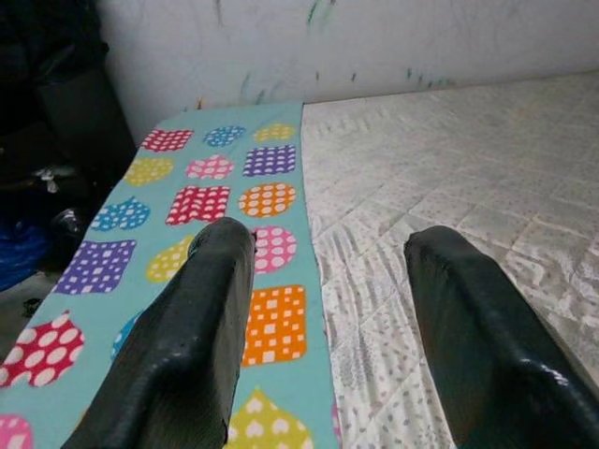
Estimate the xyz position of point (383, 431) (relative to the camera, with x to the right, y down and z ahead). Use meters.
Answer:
(0.093, 0.235, 0.426)

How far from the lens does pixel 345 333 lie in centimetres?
53.6

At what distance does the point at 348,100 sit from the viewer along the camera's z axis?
123.7 centimetres

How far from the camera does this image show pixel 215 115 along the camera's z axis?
1206 millimetres

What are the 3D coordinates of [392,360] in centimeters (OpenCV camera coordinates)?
(12.0, 18.0, 49.4)

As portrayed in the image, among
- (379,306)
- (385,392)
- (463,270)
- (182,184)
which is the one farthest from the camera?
(182,184)

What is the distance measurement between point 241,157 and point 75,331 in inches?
21.57

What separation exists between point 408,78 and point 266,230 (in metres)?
0.813

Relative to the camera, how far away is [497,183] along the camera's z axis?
2.574 ft

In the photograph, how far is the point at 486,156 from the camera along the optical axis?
2.869 ft

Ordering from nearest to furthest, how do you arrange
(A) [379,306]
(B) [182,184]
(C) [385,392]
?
(C) [385,392], (A) [379,306], (B) [182,184]

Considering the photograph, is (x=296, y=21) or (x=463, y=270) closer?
(x=463, y=270)

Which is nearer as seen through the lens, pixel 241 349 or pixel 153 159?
pixel 241 349

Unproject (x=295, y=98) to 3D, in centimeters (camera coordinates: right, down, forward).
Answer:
(-1.5, -40.7, 126.9)

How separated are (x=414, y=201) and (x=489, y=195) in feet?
0.483

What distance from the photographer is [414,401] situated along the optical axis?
44.9 centimetres

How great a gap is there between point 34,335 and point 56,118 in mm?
582

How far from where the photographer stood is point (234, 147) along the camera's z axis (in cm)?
102.7

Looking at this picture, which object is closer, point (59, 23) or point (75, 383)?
point (75, 383)

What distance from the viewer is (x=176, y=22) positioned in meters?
1.124

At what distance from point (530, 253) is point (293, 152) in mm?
576

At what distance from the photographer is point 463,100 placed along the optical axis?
1147mm

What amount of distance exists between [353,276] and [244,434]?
0.282 metres
